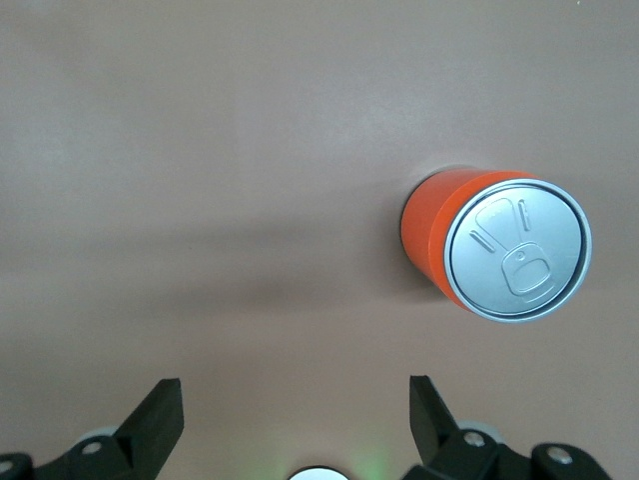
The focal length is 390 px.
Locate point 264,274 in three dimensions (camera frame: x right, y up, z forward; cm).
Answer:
(-9.7, -5.5, 64.7)

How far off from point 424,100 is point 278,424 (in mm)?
610

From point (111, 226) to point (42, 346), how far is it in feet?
0.860

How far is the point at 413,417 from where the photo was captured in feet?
0.504

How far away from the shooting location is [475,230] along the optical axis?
42.3 centimetres

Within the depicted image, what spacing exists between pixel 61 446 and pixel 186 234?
485 mm

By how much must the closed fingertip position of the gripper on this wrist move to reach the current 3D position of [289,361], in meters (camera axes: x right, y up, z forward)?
(-0.047, -0.151, 0.515)

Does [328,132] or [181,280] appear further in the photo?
[181,280]

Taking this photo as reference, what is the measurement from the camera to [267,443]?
0.712 metres

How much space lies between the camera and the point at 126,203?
2.055ft

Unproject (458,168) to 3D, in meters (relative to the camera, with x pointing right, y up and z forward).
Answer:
(0.216, 0.115, 0.609)

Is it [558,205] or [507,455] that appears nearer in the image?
[507,455]

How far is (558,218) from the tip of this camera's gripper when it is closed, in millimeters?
383

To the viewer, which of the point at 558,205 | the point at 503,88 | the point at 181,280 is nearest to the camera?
the point at 558,205

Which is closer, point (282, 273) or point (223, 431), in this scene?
point (282, 273)

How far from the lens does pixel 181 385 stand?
0.691 meters

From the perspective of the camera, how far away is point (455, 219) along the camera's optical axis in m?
0.421

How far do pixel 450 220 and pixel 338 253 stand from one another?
244 millimetres

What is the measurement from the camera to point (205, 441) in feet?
2.340

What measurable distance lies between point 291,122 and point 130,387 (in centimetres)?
54.6

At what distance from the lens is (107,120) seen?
0.600 m

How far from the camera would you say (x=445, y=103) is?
589mm

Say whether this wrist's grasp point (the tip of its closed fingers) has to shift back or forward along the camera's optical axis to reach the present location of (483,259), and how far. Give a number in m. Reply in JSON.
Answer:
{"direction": "forward", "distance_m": 0.265}

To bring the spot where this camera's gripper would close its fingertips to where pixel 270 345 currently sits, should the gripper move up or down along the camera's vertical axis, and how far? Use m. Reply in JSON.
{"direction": "down", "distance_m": 0.121}

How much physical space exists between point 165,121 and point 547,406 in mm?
816

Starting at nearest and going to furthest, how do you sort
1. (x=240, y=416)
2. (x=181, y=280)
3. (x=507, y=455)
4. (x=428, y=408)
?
1. (x=507, y=455)
2. (x=428, y=408)
3. (x=181, y=280)
4. (x=240, y=416)

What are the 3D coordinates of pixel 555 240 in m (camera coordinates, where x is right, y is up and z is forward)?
(0.260, 0.001, 0.427)
